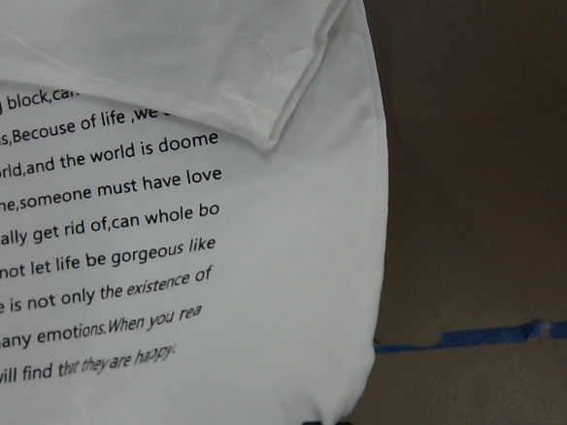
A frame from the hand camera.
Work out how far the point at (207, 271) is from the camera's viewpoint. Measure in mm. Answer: 234 mm.
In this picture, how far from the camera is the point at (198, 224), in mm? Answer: 243 mm.
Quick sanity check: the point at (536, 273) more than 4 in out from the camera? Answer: Yes.
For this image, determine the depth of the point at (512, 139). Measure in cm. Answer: 25.2 cm.
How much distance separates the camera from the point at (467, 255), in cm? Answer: 26.2 cm.
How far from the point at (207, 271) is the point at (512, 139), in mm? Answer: 184 mm.
